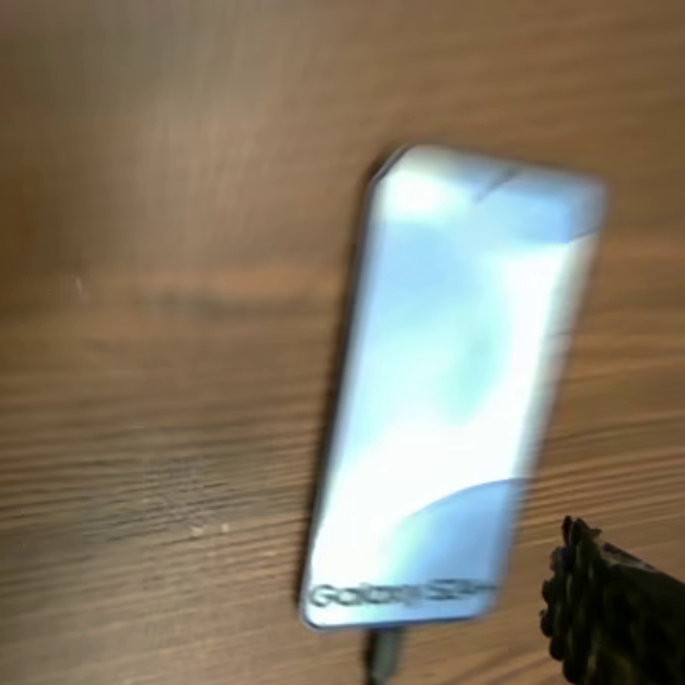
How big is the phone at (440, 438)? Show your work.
Actual span ≈ 16.1 cm
Edge pixels: (406, 622), (493, 158)
Apparent span = √((493 − 406)² + (622 − 158)²) = 472 px
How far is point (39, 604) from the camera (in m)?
0.19
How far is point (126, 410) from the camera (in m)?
0.18
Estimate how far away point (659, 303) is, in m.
0.23
